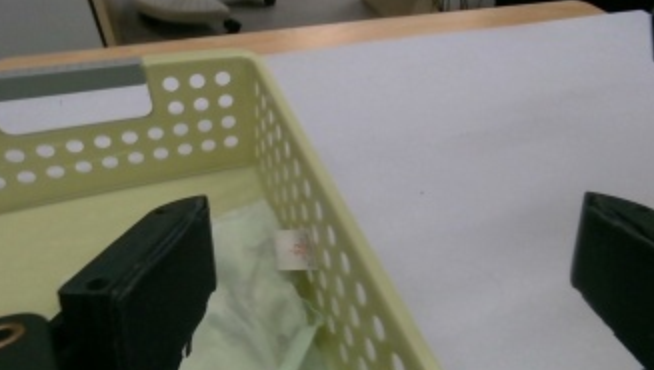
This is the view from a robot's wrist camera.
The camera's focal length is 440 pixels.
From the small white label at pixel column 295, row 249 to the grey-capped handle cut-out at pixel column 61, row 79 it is 0.155 m.
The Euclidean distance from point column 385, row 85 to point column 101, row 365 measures 0.372 m.
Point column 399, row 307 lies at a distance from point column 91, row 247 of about 0.193 m.
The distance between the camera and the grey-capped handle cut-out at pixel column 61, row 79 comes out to 0.238 m.
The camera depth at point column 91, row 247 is 0.253 m.
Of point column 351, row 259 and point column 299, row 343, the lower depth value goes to point column 351, row 259.
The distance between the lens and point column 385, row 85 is 0.404 m.
